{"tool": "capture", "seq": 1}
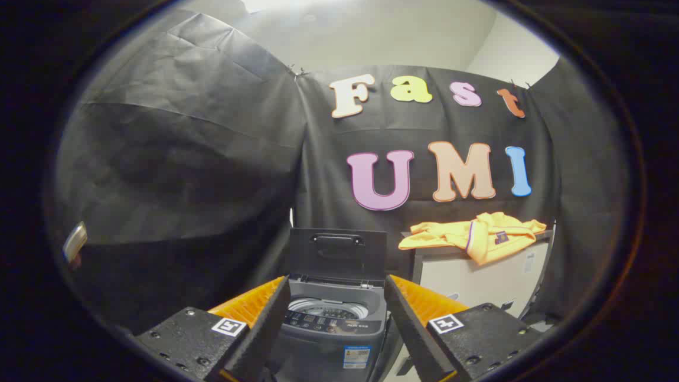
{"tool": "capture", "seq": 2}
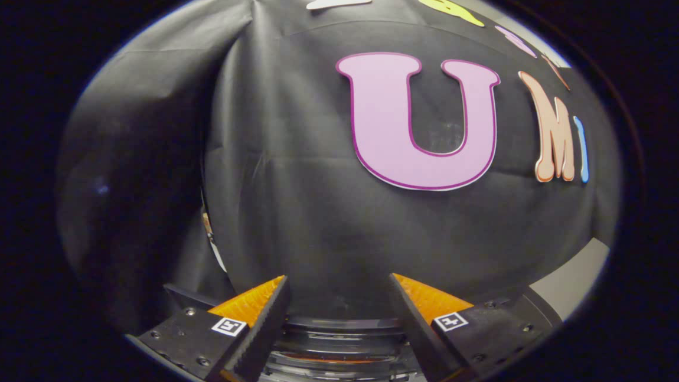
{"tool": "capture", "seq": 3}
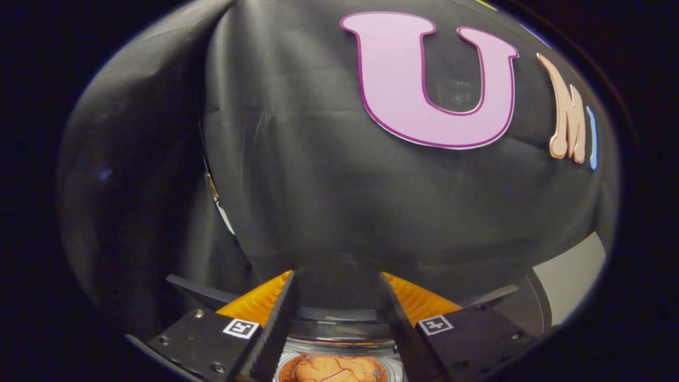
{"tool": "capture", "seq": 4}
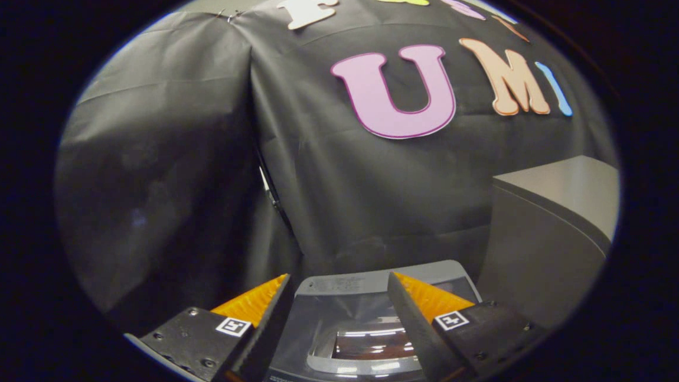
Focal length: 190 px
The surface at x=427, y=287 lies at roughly 10.6 cm from the camera.
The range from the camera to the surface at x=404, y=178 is 41.5 cm.
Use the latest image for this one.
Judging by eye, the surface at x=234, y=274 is 29.8 cm from the camera.
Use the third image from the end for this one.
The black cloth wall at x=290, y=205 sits 33.4 cm from the camera.
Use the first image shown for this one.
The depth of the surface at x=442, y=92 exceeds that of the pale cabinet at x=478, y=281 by 55.8 cm.
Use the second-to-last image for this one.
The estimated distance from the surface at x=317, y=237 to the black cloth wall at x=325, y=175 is 14.8 cm.
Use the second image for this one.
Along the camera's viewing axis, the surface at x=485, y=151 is 26.8 cm out.
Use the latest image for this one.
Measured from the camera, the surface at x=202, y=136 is 26.2 cm away.
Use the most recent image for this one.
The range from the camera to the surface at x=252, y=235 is 38.0 cm.
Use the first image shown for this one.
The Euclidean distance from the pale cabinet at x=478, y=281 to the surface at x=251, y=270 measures 68.9 cm.
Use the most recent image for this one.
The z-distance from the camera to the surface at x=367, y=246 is 45.6 cm.
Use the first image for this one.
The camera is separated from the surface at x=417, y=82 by 85.6 cm.
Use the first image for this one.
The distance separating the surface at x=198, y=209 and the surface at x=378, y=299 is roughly 59.9 cm.
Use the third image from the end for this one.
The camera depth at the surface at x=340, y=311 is 35.3 cm.
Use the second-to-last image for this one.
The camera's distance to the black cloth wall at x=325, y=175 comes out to 33.4 cm.
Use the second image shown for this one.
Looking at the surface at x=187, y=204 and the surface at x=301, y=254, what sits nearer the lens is the surface at x=187, y=204.
